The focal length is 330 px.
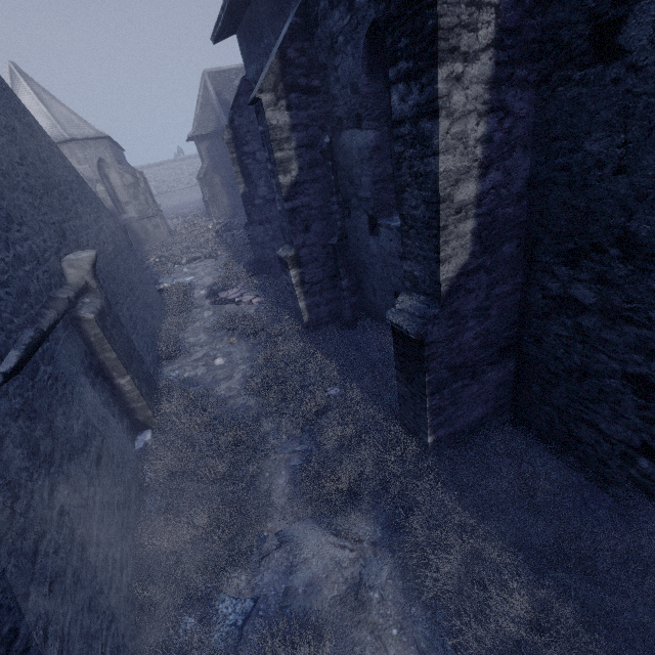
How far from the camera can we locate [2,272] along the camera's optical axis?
3.68 m

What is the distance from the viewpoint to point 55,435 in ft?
11.0

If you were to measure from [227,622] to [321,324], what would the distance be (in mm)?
5564

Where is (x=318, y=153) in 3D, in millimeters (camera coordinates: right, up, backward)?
(-171, 3428, -6434)

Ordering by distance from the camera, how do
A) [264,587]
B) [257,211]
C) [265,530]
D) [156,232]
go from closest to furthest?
[264,587]
[265,530]
[257,211]
[156,232]

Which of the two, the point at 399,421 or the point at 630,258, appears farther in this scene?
the point at 399,421

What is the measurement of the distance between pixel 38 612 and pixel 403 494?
10.8 feet

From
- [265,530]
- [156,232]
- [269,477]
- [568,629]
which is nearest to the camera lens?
[568,629]

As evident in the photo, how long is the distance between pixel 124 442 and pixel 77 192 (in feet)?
19.0

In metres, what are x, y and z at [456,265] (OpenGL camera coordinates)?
(1.28, 0.61, -3.23)

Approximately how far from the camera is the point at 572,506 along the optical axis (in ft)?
11.4

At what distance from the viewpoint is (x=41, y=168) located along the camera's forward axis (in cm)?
594

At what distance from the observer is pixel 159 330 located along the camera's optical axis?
31.7ft

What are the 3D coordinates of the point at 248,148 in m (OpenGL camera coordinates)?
(-2.46, 5.53, -10.14)

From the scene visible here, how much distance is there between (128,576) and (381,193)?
6.30m

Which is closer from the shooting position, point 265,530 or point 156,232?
point 265,530

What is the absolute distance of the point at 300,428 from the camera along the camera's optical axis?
5.48 meters

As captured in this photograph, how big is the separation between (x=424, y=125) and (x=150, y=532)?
18.0 ft

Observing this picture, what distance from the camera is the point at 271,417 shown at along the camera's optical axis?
5.86 meters

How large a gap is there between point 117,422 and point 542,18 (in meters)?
7.03

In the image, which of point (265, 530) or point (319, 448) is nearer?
point (265, 530)

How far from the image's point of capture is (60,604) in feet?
8.06

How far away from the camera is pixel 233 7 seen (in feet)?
23.7
